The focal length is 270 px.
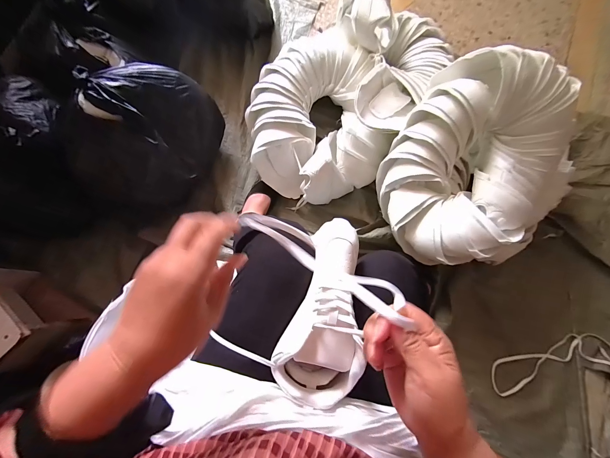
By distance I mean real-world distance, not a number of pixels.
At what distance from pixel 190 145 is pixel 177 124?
6.3 cm

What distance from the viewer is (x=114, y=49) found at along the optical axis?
773 millimetres

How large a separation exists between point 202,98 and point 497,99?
0.780 meters

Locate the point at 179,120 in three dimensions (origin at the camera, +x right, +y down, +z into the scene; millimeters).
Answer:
(-333, -288, 722)

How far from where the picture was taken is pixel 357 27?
2.625ft

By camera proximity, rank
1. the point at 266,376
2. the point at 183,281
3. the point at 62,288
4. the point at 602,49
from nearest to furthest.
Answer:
the point at 183,281
the point at 266,376
the point at 62,288
the point at 602,49

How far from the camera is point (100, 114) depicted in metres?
0.671

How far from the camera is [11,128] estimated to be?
0.617 metres

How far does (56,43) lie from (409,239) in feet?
3.442

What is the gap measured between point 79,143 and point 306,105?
62.5cm

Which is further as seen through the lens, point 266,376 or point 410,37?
point 410,37

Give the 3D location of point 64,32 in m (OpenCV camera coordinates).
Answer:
(-0.645, -0.526, 0.726)

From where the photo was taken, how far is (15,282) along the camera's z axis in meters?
0.707

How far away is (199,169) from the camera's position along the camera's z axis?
2.613 feet

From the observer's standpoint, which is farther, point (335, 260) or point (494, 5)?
point (494, 5)

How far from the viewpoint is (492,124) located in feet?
2.280

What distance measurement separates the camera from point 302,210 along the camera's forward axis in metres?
0.889

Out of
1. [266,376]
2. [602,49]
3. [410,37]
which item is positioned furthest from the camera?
[602,49]

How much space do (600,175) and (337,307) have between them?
1.176 metres

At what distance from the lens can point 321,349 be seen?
335 mm

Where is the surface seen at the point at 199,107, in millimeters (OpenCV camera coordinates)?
(-301, -346, 775)

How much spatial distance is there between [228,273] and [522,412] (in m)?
0.999

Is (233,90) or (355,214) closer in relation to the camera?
(355,214)
